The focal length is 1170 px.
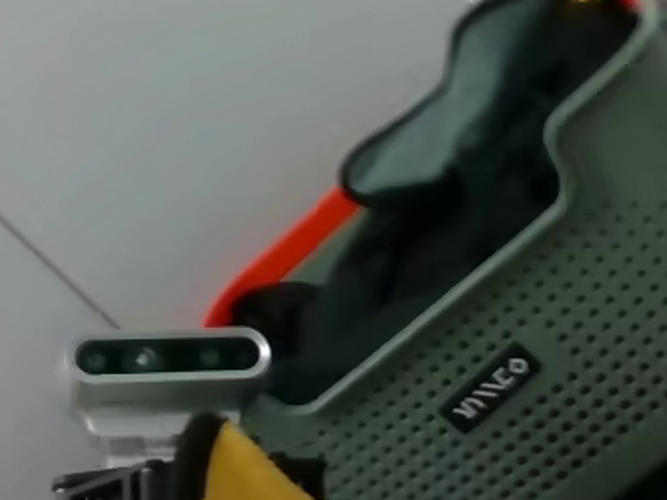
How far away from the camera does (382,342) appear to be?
63.7 cm

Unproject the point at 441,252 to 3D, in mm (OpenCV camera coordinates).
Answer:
(65, 2, 705)

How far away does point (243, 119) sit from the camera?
0.910m

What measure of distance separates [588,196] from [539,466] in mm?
156

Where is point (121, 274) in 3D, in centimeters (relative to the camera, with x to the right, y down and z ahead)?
(-15.6, 1.8, 86.4)

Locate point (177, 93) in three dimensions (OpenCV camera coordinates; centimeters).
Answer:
(-11.9, -11.9, 89.2)

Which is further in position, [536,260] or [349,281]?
[349,281]

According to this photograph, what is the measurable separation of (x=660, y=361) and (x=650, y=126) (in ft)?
0.417

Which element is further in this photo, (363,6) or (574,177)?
(363,6)

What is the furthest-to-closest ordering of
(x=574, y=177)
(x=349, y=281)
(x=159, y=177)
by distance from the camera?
1. (x=159, y=177)
2. (x=349, y=281)
3. (x=574, y=177)

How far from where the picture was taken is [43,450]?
0.835 metres

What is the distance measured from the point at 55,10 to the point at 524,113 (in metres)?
0.376

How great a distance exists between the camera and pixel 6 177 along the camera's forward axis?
0.839 m

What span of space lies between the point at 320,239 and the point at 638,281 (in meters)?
0.331

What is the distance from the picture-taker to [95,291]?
2.811 feet

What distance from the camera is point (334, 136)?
0.941 meters

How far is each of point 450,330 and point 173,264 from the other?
0.316 m

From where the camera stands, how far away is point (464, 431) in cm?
64.5

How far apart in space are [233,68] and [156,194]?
0.391 ft

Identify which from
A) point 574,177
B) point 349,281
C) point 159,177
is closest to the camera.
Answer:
point 574,177

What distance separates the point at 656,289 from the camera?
614 mm

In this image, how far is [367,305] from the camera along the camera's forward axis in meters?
0.699

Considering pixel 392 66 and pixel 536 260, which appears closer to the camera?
pixel 536 260
